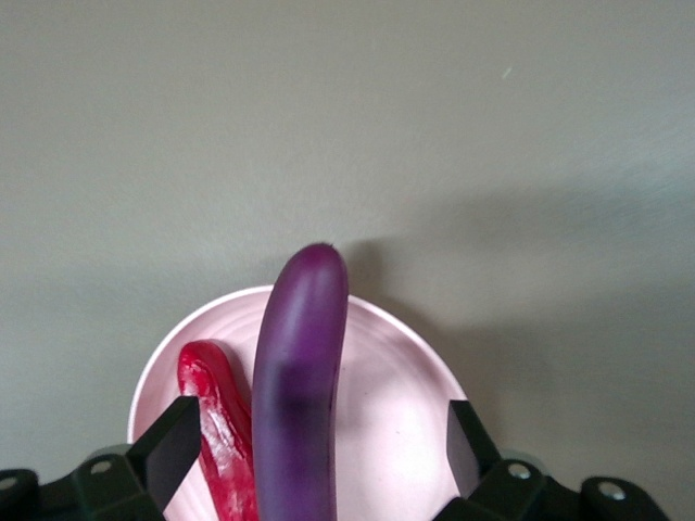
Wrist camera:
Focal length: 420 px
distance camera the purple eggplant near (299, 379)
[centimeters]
17.0
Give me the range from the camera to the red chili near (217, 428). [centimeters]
22.1
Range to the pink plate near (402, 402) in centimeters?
23.1
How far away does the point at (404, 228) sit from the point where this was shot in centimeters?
23.0
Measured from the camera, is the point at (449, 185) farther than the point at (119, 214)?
no
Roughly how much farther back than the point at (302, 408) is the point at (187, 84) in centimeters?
7.5
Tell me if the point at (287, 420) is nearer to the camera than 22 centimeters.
yes
